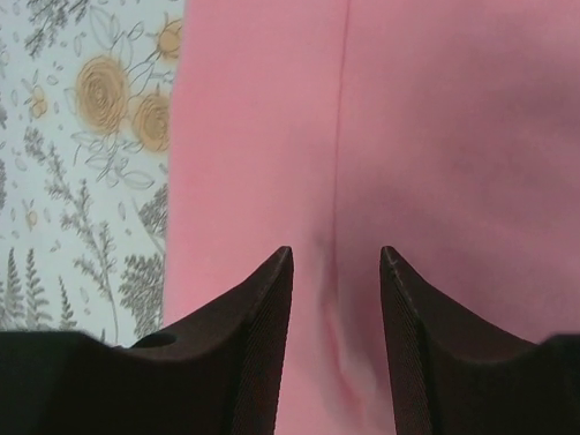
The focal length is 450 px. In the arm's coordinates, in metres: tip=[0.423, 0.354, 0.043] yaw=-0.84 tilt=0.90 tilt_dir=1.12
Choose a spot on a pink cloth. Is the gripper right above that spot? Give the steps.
Pink cloth: at (468, 94)
Going straight down, the gripper lands at: (362, 245)
Error right in the picture ~ 0.037 m
Error up in the picture ~ 0.054 m
Picture right, in the arm's axes = (cos(yaw), sin(yaw)) = (cos(-0.84), sin(-0.84)) = (0.667, -0.745)
Picture up, in the arm's axes = (-sin(yaw), cos(yaw)) = (0.745, 0.667)
Move = error right * picture right + error up * picture up = 0.037 * (0.667, -0.745) + 0.054 * (0.745, 0.667) = (0.065, 0.008) m
Goal = tip + move = (0.423, 0.354) + (0.065, 0.008) = (0.488, 0.362) m
Length of the move = sqrt(0.065**2 + 0.008**2) = 0.065 m
Lined up (within 0.02 m)? 0.065 >= 0.02, so no
